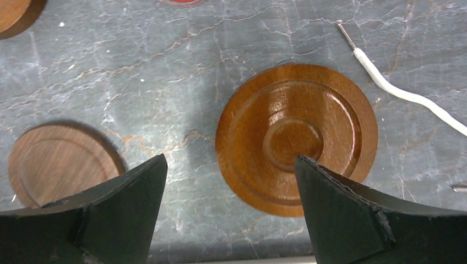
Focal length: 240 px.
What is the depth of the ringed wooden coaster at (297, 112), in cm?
16.0
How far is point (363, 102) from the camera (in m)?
0.151
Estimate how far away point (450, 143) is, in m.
0.167
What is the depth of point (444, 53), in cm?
15.2
